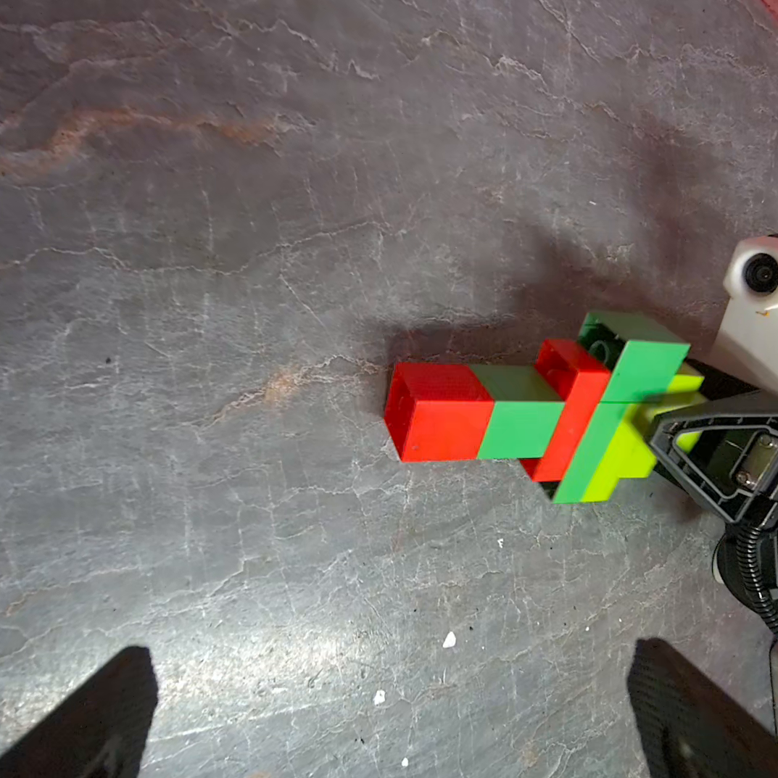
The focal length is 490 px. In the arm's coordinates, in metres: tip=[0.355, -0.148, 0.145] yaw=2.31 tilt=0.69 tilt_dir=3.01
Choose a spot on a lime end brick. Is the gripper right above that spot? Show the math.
Lime end brick: at (618, 448)
Spot straight below the gripper: (227, 504)
Offset right in the picture ≈ 0.185 m
Offset up in the picture ≈ 0.014 m
Picture right, in the arm's axes = (cos(yaw), sin(yaw)) = (cos(2.31), sin(2.31)) = (-0.674, 0.739)
Picture up, in the arm's axes = (-sin(yaw), cos(yaw)) = (-0.739, -0.674)
Move = offset right · picture right + offset up · picture up = 0.185 · (-0.674, 0.739) + 0.014 · (-0.739, -0.674) = (-0.135, 0.127) m
Target = tip + move = (0.355, -0.148) + (-0.135, 0.127) = (0.220, -0.021) m
Length of the move = √((-0.135)² + 0.127²) = 0.185 m
Lined up (within 0.02 m)? 0.185 ≥ 0.02, so no
